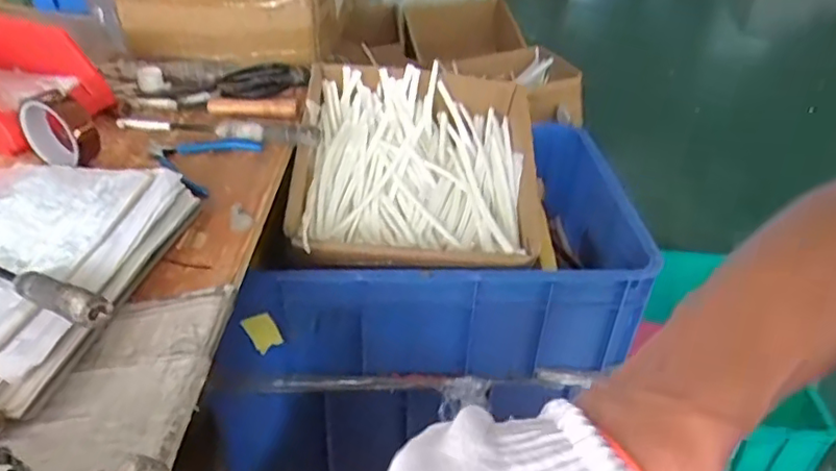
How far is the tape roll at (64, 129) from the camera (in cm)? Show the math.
Endpoints: (21, 131), (98, 131)
Real span ≈ 8.8 cm
Apparent span = 98 - 21 = 77 px
Focal length ≈ 650 px
Distance from the camera = focal length · real span / apparent span = 650 · 8.8 / 77 = 74.3 cm
